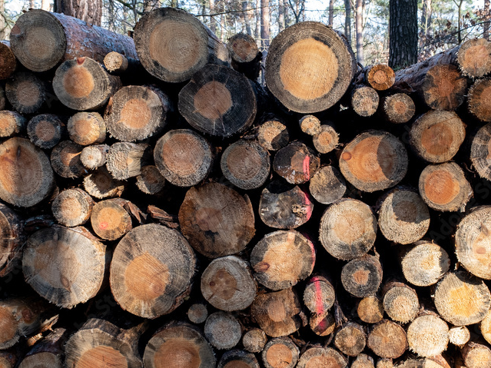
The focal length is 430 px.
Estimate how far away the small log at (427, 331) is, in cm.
274.0
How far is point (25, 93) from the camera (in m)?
2.826
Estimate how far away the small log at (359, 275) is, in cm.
271.3
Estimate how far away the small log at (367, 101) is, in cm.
263.5
